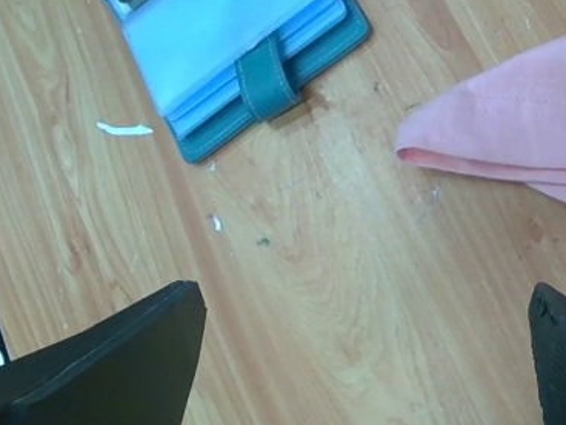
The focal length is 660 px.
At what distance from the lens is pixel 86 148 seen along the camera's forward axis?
347mm

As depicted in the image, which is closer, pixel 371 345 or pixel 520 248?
pixel 520 248

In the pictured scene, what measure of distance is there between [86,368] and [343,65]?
21.2 cm

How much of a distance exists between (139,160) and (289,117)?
8.2cm

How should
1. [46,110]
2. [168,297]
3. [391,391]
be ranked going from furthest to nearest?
1. [46,110]
2. [391,391]
3. [168,297]

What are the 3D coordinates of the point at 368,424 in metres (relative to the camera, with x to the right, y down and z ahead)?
(0.035, 0.086, 0.267)

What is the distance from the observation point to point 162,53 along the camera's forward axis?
0.312 meters

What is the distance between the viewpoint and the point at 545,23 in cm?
24.7

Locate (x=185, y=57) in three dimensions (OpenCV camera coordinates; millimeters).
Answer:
(-42, -69, 305)

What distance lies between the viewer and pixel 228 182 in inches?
12.10

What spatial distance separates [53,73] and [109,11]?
0.045 meters

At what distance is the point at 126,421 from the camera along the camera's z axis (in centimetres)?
11.4

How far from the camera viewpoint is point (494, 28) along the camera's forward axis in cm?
25.6

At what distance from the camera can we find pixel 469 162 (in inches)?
9.72

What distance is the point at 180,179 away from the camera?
1.047 feet

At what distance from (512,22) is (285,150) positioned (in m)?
0.110

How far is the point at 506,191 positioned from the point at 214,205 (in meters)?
0.132

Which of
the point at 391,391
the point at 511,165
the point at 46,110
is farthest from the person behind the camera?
the point at 46,110

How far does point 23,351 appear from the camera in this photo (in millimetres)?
354

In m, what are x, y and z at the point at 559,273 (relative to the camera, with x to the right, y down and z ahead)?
(0.104, 0.023, 0.237)

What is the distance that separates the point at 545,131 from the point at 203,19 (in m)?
0.157

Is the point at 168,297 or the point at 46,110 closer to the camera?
the point at 168,297

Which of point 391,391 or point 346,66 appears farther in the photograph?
point 346,66
